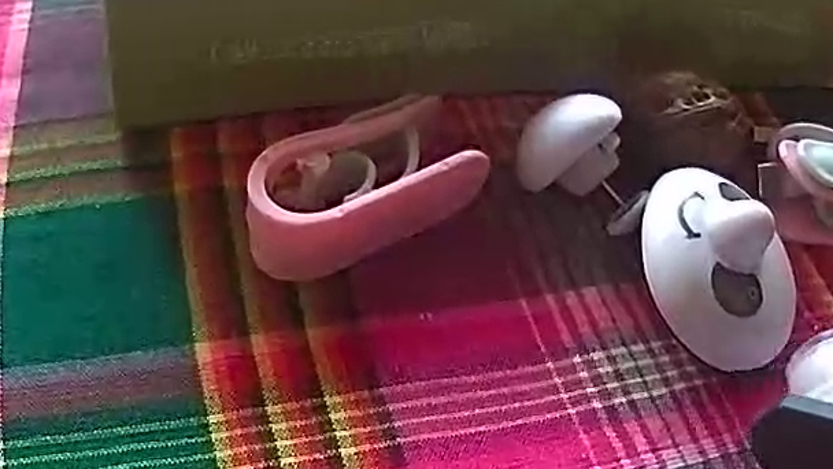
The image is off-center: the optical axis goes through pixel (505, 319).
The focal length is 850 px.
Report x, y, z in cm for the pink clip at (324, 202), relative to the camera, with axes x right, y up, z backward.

(-3.5, 2.4, -15.4)

